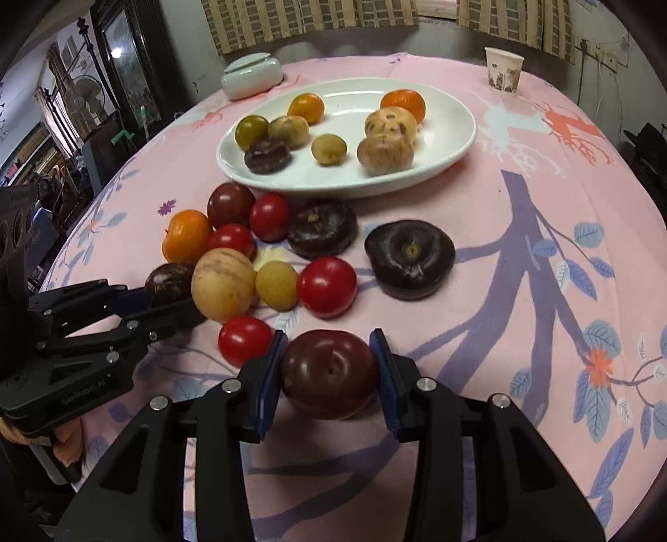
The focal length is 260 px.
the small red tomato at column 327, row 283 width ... 0.031m
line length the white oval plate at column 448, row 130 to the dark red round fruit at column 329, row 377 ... 0.242m
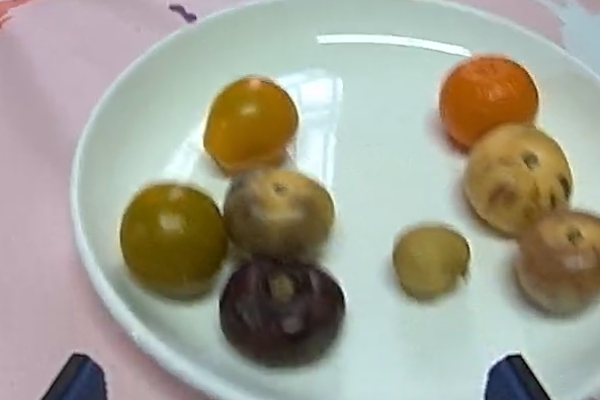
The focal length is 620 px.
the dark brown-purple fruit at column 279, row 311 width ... 0.041m
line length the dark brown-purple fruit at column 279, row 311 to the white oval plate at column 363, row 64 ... 0.171m
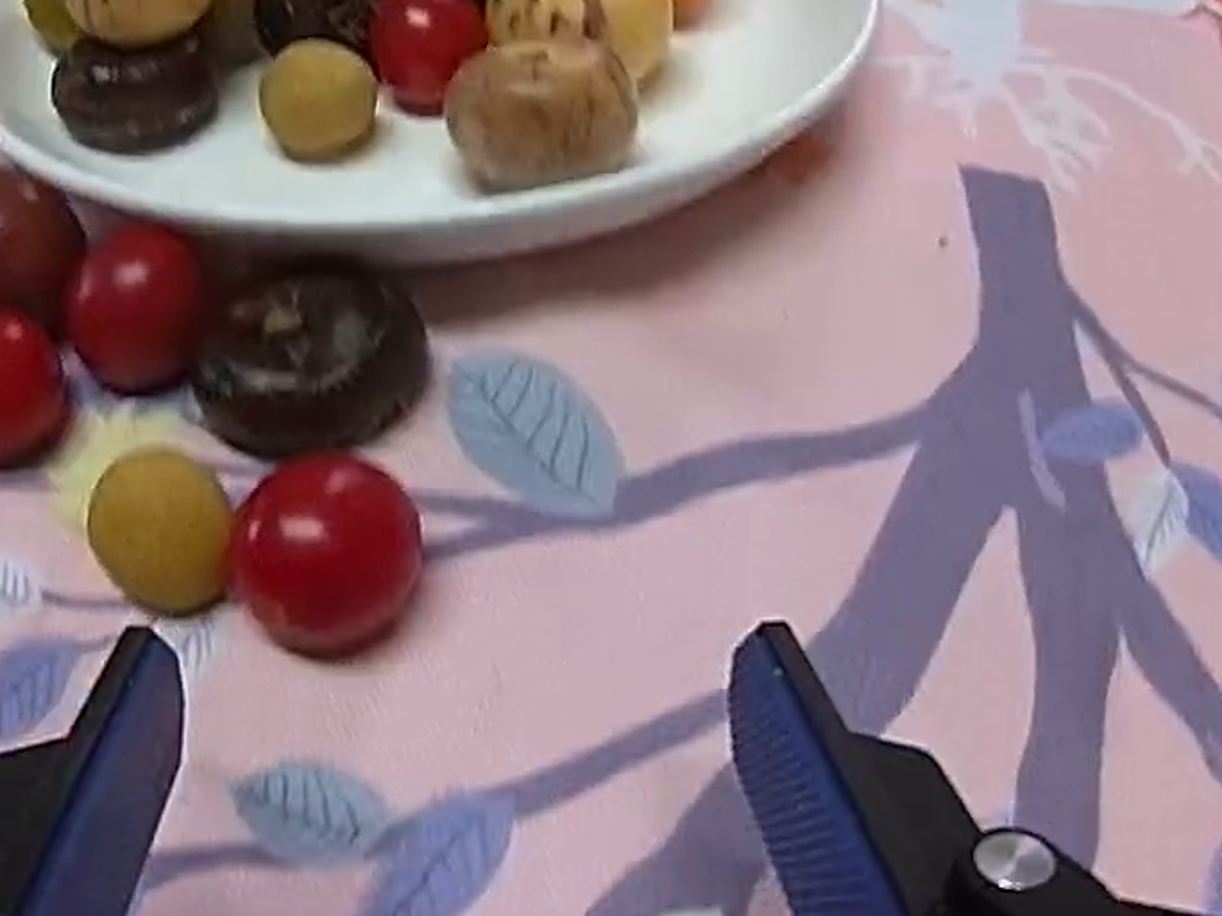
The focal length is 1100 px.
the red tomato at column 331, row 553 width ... 0.030m
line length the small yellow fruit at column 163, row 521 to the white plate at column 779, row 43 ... 0.206m
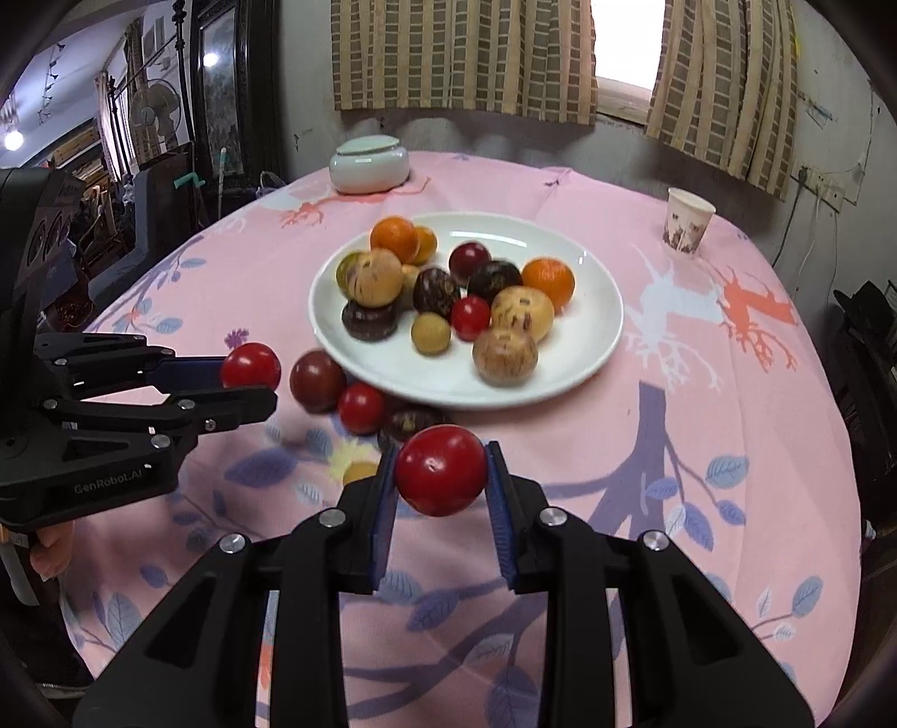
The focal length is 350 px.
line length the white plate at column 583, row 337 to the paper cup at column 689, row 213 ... 0.276m
